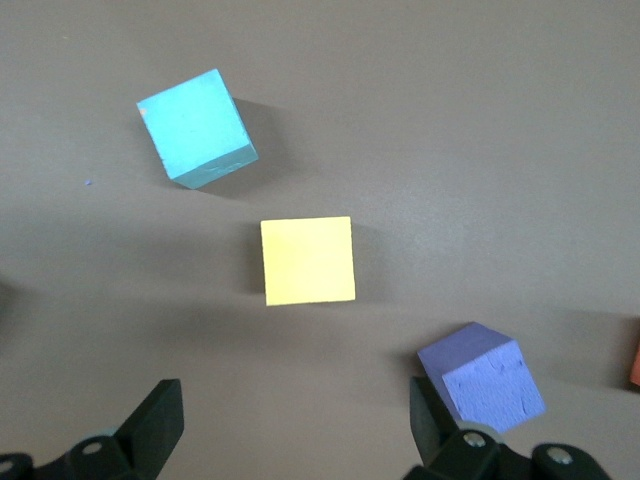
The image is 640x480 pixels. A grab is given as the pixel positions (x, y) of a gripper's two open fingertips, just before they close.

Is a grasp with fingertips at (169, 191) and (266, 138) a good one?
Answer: Yes

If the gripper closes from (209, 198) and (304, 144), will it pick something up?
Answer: No

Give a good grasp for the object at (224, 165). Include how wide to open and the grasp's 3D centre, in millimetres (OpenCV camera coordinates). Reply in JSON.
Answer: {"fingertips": [[155, 157], [254, 113]], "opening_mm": 84, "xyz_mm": [-91, -83, 300]}

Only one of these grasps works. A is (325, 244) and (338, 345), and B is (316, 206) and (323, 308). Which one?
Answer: B

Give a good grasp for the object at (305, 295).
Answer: [[253, 261], [361, 255]]

